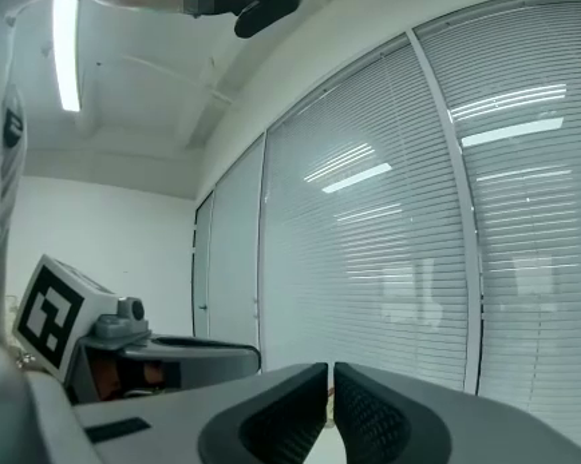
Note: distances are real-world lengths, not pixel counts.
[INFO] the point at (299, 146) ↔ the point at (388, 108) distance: 0.559 meters
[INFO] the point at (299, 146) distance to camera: 1.166 meters
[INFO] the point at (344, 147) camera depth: 0.868 meters
